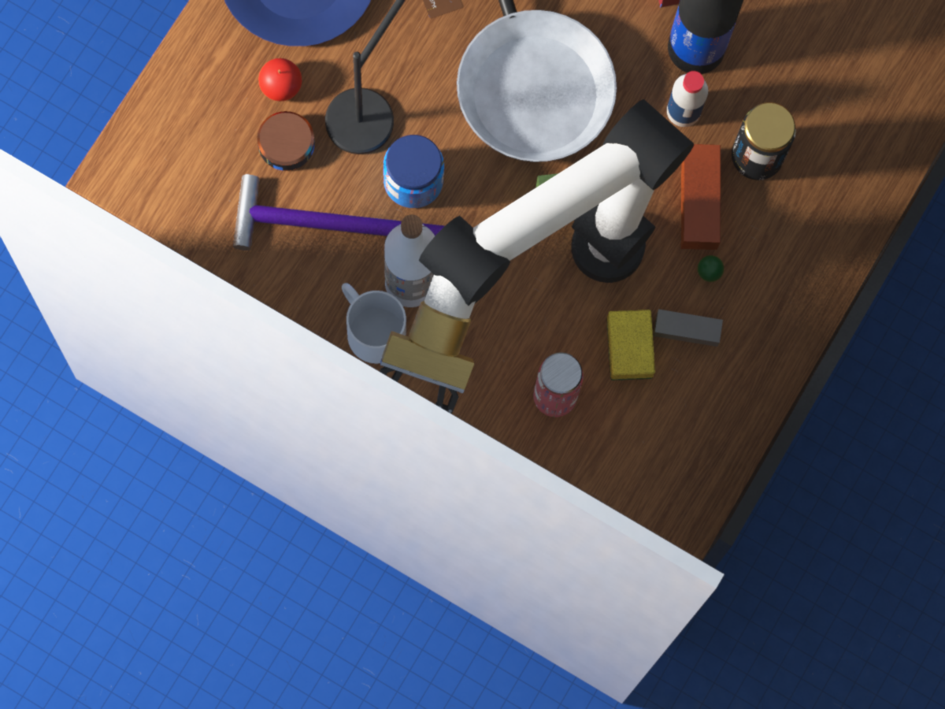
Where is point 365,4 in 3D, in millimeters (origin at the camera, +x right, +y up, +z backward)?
(-163, 532, -3911)

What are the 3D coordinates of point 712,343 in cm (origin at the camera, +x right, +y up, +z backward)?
(35.5, 1.7, -380.7)

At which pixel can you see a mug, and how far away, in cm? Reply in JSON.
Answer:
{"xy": [372, 321], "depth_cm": 381.2}

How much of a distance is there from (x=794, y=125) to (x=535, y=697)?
1242 millimetres

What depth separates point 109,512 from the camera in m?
4.550

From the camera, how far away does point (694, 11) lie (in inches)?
145.60

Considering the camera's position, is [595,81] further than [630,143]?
Yes

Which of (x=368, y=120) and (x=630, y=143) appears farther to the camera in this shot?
(x=368, y=120)

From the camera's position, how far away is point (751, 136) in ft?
12.304

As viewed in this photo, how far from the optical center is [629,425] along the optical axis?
12.434 ft

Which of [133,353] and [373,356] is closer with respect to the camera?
[373,356]

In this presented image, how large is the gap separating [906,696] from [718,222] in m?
1.124

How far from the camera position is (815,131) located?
3907mm

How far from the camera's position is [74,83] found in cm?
473.7

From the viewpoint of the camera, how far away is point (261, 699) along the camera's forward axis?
448.1 centimetres

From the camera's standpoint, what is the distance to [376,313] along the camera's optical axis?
12.516 ft

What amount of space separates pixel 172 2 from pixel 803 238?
4.837 ft

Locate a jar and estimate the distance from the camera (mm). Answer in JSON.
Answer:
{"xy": [763, 141], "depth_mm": 3749}

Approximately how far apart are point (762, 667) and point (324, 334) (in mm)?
1171
